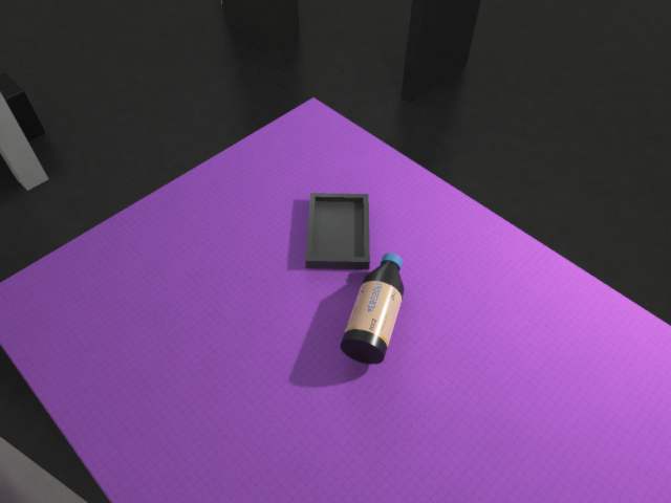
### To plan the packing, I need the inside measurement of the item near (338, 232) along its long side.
~12 cm

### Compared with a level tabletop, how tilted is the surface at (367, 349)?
~90°

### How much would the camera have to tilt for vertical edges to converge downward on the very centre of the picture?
~38°

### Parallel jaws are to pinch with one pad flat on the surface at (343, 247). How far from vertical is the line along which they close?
~0°

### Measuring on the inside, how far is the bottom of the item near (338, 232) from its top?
~1 cm

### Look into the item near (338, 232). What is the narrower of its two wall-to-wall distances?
~8 cm

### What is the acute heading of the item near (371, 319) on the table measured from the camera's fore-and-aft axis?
~17°

